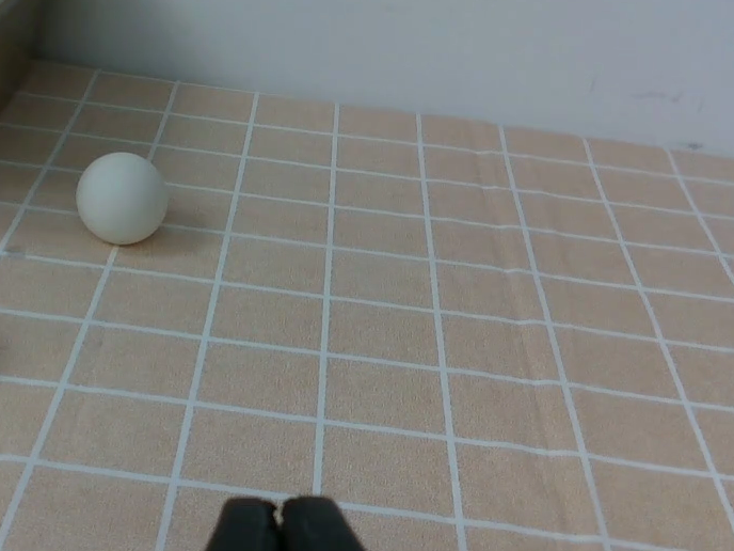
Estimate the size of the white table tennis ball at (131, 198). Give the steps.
Real size ≈ 4.0 cm
Opposite edges: (76, 198), (168, 198)
Size in the image = 168 - 76 = 92 px
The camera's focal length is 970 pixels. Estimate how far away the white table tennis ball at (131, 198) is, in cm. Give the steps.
Depth = focal length * real size / size in the image = 970 * 4.0 / 92 = 42.2 cm
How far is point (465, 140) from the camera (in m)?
0.563
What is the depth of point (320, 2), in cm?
55.3
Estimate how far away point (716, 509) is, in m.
0.339
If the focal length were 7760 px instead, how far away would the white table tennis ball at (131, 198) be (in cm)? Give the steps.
Depth = focal length * real size / size in the image = 7760 * 4.0 / 92 = 337.4 cm
